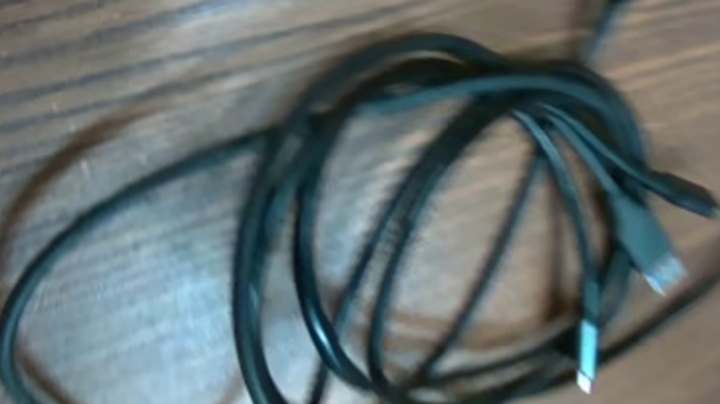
[request] farther from camera: the spot at pixel (551, 80) or the spot at pixel (711, 229)? Use a full sentence.
[reply] Checking the spot at pixel (551, 80) against the spot at pixel (711, 229), the farther from the camera turns out to be the spot at pixel (711, 229).
[request] Can you tell me which is farther away, the spot at pixel (140, 54) or the spot at pixel (557, 202)? Use a full sentence.
[reply] Given the spot at pixel (140, 54) and the spot at pixel (557, 202), the farther one from the lens is the spot at pixel (557, 202).
[request] If you measured straight from the spot at pixel (557, 202) to the spot at pixel (665, 124) with a ruler, what would you get? Use a full sentence.
[reply] As the crow flies, the spot at pixel (557, 202) to the spot at pixel (665, 124) is 0.044 metres.
[request] how far away is the spot at pixel (140, 54) from the spot at pixel (557, 156)
Use a full sentence.
[reply] The Euclidean distance from the spot at pixel (557, 156) to the spot at pixel (140, 54) measures 0.119 metres.
[request] Estimate the real-world distance between the spot at pixel (711, 229) and the spot at pixel (605, 110). Use a full sentence.
[reply] Between the spot at pixel (711, 229) and the spot at pixel (605, 110), the distance is 0.088 metres.
[request] The spot at pixel (665, 124): more than 0.09 metres from the lens or not? Return a boolean.
[reply] True
[request] Is it more than 0.4 metres from the camera to the spot at pixel (557, 156)? Return a boolean.
[reply] False
